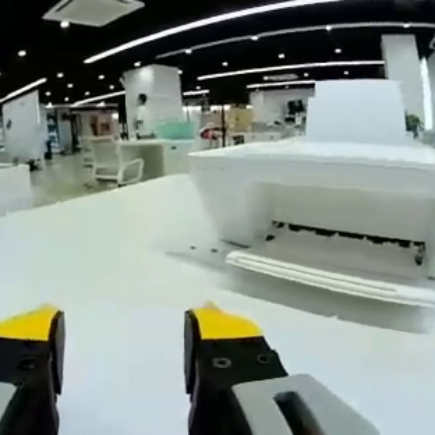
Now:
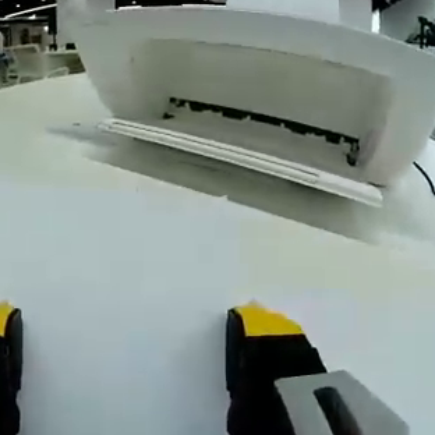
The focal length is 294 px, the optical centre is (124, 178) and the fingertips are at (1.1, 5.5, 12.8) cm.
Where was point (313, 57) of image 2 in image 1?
[385, 190]
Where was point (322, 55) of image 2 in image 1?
[392, 187]
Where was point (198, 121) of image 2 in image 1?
[296, 243]
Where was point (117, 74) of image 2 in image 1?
[230, 209]
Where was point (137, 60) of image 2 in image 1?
[246, 199]
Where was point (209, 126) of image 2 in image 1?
[305, 247]
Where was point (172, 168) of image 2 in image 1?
[281, 292]
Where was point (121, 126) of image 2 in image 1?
[243, 260]
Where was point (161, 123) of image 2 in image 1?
[267, 249]
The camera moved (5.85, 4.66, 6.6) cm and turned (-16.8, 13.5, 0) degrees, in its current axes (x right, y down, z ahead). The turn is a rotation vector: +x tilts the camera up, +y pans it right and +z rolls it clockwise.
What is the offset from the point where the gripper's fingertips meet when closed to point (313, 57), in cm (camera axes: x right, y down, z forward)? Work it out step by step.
Same point in image 1: (385, 190)
Lens distortion: too large to triangulate
Depth ≈ 18.9 cm
Right of the camera ≈ 15.4 cm
Down from the camera ≈ -9.9 cm
Offset = (right, down, depth) - fingertips = (15.4, -9.9, 18.9) - (1.1, 5.5, 12.8) = (14.3, -15.4, 6.1) cm
If I closed now, would that point be between the fingertips? no
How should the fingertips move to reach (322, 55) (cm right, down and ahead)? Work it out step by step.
Same point in image 1: (392, 187)
Lens distortion: too large to triangulate
Depth ≈ 18.1 cm
Right of the camera ≈ 15.9 cm
Down from the camera ≈ -9.9 cm
Offset = (right, down, depth) - fingertips = (15.9, -9.9, 18.1) - (1.1, 5.5, 12.8) = (14.8, -15.4, 5.3) cm
If I closed now, would that point be between the fingertips? no
